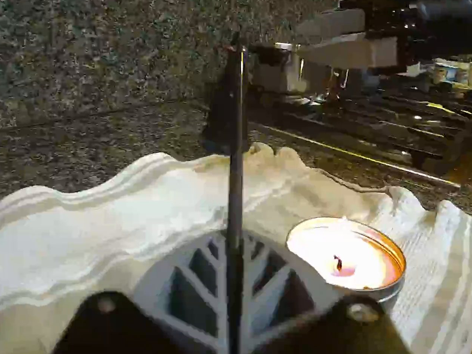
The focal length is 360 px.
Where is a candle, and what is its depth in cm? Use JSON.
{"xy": [354, 256], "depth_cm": 24.3}
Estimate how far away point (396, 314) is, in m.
0.25
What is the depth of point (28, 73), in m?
0.54
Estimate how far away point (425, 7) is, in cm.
30.2
